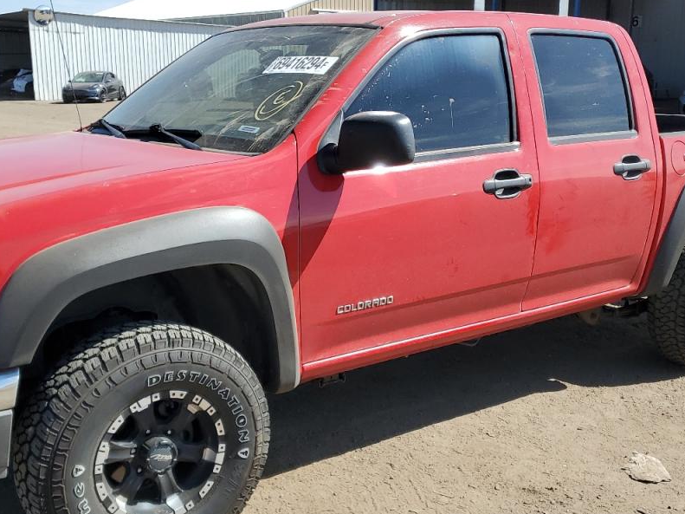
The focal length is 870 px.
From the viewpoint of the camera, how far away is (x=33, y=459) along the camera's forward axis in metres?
2.65

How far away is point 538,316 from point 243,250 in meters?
1.72

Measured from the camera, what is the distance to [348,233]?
325 centimetres

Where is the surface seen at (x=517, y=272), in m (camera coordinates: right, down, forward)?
(0.77, 0.07, 3.86)

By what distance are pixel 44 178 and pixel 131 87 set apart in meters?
36.3

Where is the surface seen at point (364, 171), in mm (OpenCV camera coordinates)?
(81, -321, 3285)

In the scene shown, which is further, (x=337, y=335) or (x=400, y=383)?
(x=400, y=383)

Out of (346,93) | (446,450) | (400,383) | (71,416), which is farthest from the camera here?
(400,383)

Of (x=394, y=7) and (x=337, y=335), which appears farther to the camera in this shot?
(x=394, y=7)

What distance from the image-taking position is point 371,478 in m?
3.64

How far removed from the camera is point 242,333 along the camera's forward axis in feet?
10.9

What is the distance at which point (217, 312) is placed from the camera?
10.8ft

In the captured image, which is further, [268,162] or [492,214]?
[492,214]

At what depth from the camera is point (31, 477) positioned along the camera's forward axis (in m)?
2.66

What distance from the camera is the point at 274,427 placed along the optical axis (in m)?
4.16

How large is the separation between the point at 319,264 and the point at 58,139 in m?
1.33

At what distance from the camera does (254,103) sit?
3480mm

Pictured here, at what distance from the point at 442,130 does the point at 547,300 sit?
1.07 metres

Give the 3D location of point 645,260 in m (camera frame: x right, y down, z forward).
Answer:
(1.54, 0.02, 4.44)

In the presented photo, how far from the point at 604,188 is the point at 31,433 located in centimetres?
273

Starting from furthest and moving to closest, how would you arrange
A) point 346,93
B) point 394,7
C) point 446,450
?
1. point 394,7
2. point 446,450
3. point 346,93

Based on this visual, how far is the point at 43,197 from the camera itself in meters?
2.67

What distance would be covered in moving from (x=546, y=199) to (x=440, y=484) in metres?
1.32
